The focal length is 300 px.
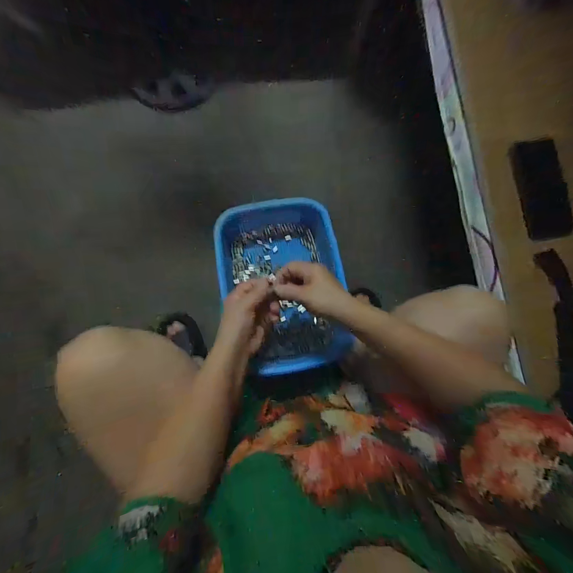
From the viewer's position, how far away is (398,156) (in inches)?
25.52

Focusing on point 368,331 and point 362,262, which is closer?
point 368,331

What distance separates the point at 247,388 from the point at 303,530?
0.24m

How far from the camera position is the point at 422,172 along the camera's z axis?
59.4 centimetres

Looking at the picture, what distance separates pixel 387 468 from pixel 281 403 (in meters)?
0.24

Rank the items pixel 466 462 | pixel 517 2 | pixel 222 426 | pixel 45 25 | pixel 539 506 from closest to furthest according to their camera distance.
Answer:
pixel 539 506 → pixel 466 462 → pixel 222 426 → pixel 517 2 → pixel 45 25

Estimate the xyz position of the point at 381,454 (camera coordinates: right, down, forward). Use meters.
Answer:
(0.098, 0.175, 0.310)

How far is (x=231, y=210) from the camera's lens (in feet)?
1.68

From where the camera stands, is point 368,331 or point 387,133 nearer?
point 368,331

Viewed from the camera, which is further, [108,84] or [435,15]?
[108,84]

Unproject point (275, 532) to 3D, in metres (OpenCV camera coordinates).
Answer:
(-0.010, 0.211, 0.256)

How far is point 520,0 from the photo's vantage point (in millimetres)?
511

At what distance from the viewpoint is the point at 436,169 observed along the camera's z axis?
56.7 cm

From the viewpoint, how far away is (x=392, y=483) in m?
0.27

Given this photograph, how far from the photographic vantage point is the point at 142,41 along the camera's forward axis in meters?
0.77

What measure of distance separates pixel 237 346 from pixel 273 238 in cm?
24.8

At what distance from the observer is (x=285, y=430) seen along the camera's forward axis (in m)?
0.43

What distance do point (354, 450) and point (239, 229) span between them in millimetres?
411

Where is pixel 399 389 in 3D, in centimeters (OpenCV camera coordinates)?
(16.5, 15.2, 43.6)

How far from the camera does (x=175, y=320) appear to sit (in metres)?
0.76

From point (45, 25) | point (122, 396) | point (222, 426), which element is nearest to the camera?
point (122, 396)

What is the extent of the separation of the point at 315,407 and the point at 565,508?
0.31 m

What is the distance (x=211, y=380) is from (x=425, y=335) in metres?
0.29
